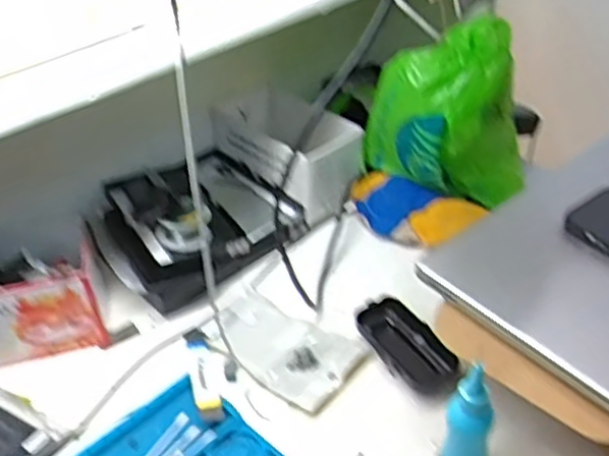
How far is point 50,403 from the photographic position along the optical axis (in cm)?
61.5

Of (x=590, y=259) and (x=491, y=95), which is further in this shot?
(x=491, y=95)

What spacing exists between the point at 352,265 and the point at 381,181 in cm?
14.0

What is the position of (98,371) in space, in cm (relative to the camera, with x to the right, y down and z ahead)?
(-19.9, 13.8, 64.6)

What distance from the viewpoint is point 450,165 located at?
0.76m

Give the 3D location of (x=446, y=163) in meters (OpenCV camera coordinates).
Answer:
(0.159, -0.072, 0.755)

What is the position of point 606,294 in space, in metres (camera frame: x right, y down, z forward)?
(0.269, 0.060, 0.600)

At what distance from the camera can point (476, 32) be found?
0.71m

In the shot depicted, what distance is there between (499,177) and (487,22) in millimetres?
178

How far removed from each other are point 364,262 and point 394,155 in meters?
0.14

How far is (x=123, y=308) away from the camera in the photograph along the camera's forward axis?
70.6 cm

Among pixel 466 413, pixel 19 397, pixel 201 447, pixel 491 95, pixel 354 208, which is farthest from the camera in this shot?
pixel 354 208

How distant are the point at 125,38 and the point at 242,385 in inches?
12.74

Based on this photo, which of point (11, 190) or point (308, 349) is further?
point (11, 190)

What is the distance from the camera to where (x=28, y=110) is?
51.1 cm

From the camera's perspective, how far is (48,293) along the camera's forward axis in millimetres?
615

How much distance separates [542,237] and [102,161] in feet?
1.60

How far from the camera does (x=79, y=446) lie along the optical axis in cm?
58.1

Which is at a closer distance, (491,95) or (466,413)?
(466,413)

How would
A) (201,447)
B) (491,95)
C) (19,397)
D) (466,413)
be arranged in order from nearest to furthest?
(466,413) < (201,447) < (19,397) < (491,95)

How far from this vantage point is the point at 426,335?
63.3 centimetres

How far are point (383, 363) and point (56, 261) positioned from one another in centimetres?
35.9

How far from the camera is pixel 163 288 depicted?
2.199 feet
